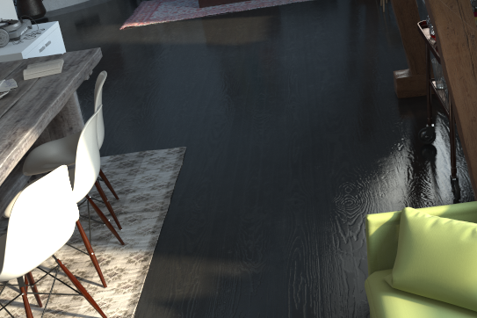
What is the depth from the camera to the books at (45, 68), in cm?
437.9
